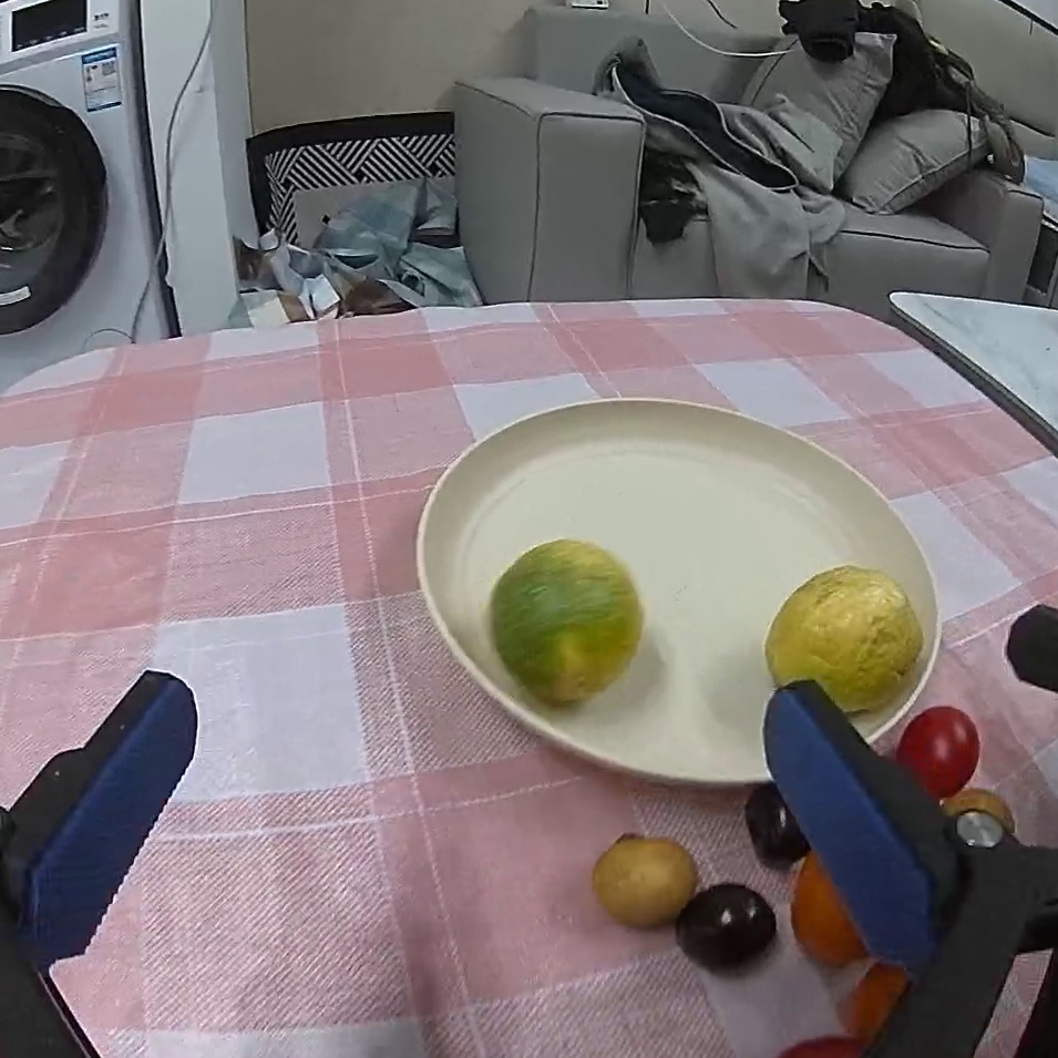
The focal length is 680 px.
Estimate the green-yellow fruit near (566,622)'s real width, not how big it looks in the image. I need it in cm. Probably around 4.5cm.
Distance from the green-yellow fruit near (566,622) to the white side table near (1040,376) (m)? Around 0.857m.
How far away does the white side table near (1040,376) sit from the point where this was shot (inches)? Approximately 25.3in.
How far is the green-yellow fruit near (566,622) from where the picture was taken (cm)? It's roughly 18.1cm from the lens.
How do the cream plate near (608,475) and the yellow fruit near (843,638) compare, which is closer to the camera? It's the yellow fruit.
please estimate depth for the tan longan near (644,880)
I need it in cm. Roughly 14.0cm.
